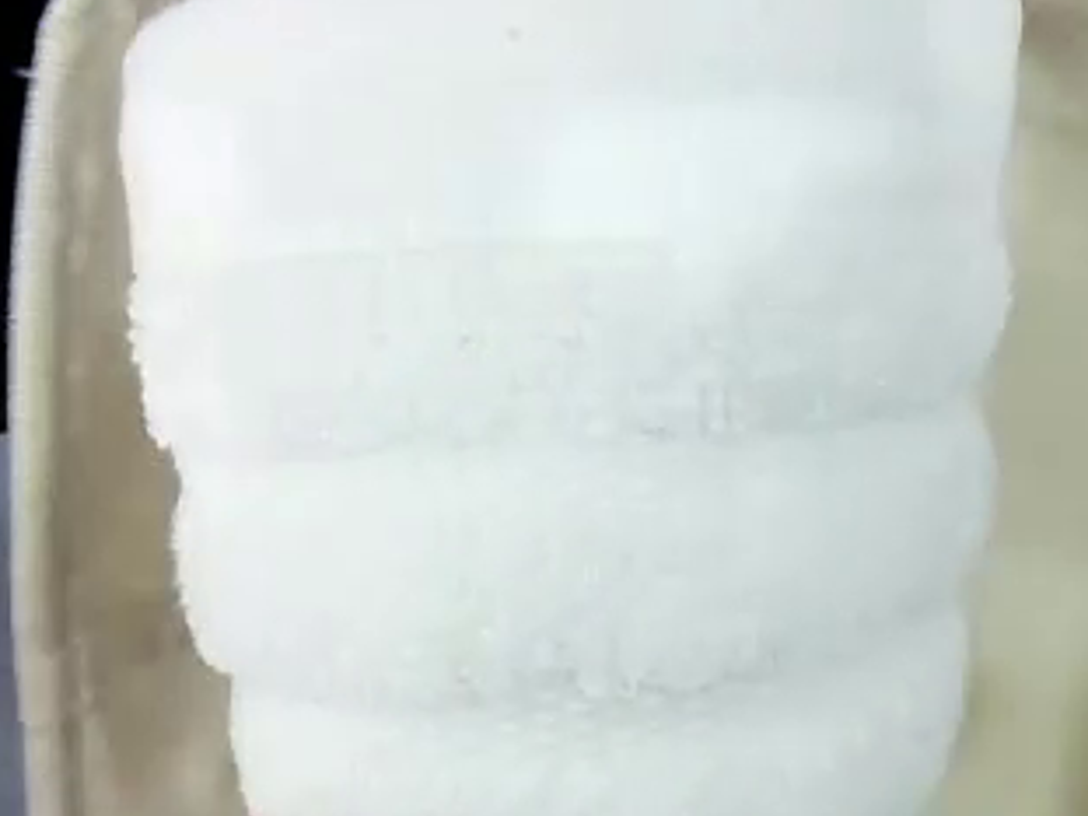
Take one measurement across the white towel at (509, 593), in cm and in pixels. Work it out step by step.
Real size ≈ 6.3 cm
Edges: (179, 580), (965, 612)
Apparent size = √((965 − 179)² + (612 − 580)²) = 787 px
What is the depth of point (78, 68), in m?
0.19
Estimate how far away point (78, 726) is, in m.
0.22
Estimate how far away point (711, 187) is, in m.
0.08
